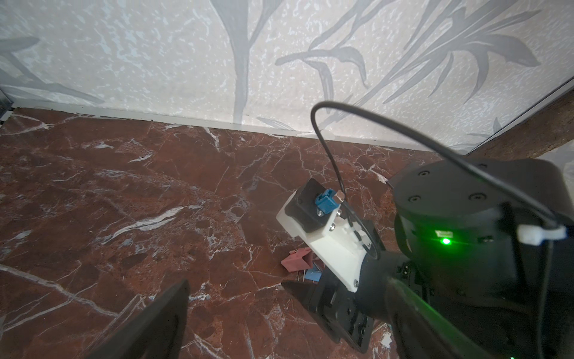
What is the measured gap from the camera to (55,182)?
277 mm

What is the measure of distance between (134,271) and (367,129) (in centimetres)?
55.5

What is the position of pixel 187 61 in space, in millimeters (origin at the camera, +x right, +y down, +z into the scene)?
(-167, -187, 344)

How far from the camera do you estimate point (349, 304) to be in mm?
177

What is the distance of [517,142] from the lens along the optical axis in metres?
0.315

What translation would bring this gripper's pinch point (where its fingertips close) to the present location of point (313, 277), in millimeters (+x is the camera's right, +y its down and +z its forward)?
(41, 89, 208)

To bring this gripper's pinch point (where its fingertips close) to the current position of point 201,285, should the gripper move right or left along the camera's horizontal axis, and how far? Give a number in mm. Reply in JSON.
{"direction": "left", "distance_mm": 109}

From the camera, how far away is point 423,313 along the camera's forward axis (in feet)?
0.232

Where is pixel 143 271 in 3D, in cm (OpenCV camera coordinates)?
(-17.8, 10.9, 25.2)

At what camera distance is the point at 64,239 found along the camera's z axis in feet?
0.808

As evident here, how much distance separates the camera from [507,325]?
112 mm

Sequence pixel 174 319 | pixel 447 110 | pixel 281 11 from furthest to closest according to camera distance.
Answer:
pixel 447 110 → pixel 281 11 → pixel 174 319

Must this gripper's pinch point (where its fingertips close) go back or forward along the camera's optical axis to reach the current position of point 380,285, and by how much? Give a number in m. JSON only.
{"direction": "forward", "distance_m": 0.070}

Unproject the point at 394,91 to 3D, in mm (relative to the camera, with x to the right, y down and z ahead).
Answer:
(250, -186, 465)

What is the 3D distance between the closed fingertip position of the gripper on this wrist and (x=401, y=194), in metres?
0.089

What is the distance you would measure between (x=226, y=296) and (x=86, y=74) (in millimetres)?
402

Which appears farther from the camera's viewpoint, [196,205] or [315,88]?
[315,88]

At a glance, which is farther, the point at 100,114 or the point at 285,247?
the point at 100,114

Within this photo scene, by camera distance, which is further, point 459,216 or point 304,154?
point 304,154

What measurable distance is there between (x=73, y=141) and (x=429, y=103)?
73.0cm

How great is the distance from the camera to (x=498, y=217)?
0.091m

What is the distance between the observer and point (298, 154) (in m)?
0.436

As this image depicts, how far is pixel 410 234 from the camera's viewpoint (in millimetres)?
120

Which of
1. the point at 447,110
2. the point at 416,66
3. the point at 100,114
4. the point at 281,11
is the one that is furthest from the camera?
the point at 447,110

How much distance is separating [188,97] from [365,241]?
392 millimetres

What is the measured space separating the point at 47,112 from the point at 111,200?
0.199m

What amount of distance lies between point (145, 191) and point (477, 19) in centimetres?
63.9
